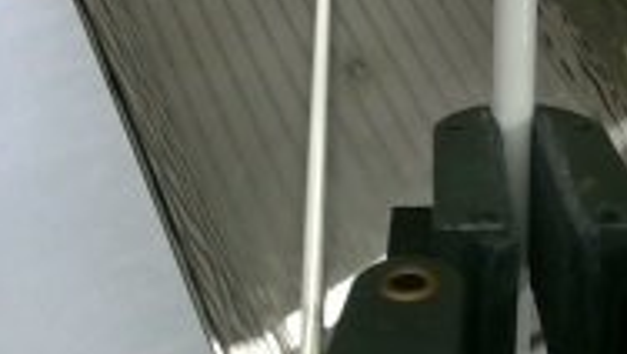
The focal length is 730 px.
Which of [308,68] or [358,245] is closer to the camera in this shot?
[358,245]

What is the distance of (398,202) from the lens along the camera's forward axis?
0.276 metres

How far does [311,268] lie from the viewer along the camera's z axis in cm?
26.8

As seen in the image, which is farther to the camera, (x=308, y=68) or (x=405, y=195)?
(x=308, y=68)

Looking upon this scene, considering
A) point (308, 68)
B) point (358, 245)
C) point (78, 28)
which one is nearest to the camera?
point (358, 245)

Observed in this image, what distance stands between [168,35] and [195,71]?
0.87 inches

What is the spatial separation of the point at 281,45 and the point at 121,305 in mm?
117

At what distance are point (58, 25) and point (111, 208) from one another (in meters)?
0.089

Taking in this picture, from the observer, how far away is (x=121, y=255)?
29.1 centimetres

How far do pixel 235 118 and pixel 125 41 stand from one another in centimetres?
5.0

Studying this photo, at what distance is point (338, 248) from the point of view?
0.275 metres

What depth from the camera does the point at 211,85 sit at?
30.6 cm

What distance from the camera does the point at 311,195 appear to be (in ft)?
0.905

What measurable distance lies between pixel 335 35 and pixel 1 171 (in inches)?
5.55

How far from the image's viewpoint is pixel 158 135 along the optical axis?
0.849 feet

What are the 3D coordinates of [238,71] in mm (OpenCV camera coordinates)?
(-30, -44, 307)

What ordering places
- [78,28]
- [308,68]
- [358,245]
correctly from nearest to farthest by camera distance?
1. [358,245]
2. [308,68]
3. [78,28]

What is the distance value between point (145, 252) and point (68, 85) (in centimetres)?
8.1

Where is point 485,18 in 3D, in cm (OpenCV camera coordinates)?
(7.2, -6.7, 29.6)

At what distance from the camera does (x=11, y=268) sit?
29.8 centimetres

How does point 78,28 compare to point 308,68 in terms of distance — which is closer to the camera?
point 308,68

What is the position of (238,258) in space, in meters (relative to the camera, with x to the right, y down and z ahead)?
(-0.026, 0.030, 0.281)

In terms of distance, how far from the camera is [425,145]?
28.2 centimetres
